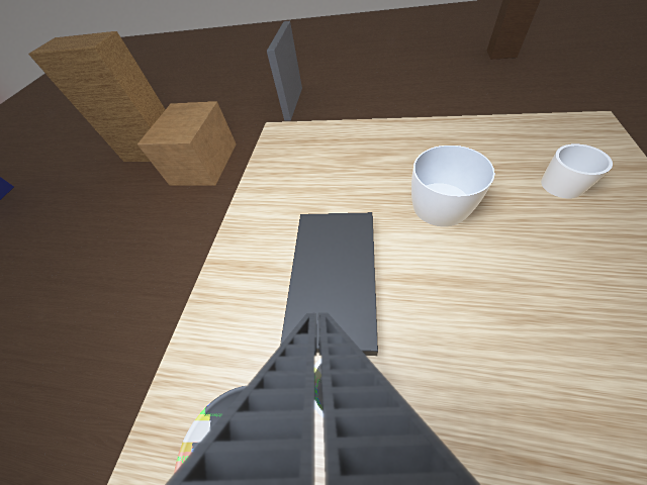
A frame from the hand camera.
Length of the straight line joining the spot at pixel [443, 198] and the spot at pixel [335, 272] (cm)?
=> 18.0
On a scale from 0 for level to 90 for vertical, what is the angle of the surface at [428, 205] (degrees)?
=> 84
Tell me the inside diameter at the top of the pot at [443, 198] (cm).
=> 10.5
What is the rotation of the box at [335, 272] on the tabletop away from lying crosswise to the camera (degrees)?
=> 86
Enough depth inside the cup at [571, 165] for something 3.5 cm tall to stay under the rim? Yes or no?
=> yes
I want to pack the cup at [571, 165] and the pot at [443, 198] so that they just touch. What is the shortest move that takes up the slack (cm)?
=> 11.3
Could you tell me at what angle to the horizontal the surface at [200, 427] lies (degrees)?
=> 22
